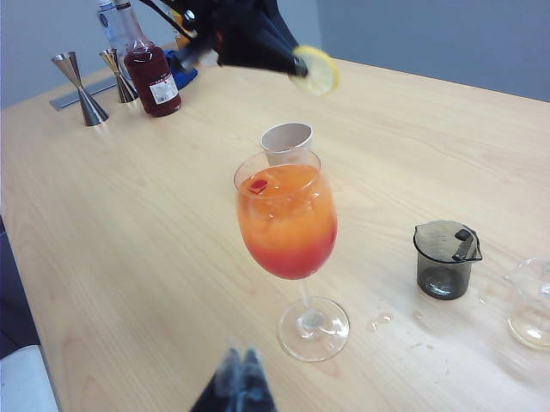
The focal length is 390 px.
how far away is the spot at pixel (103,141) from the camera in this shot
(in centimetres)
Somewhere near 86.2 cm.
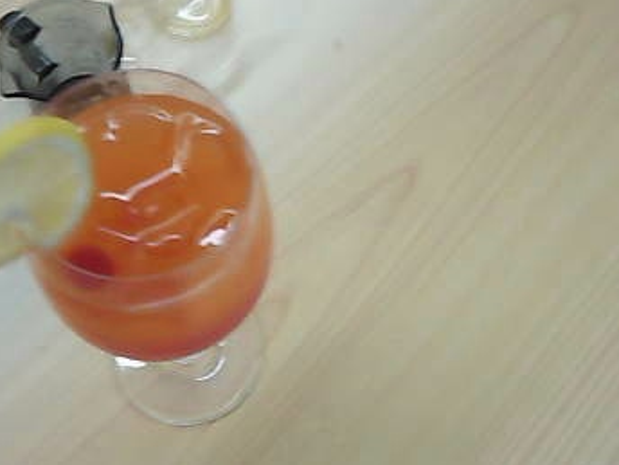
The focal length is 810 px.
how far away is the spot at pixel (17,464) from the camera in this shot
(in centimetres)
Somewhere near 38.2 cm.
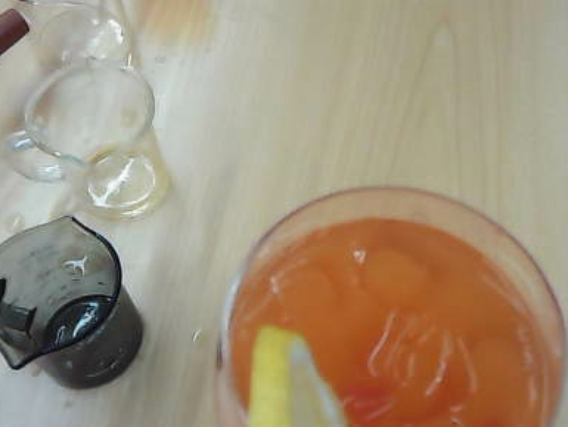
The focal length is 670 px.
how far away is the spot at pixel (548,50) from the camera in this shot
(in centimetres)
Somewhere near 42.9 cm.
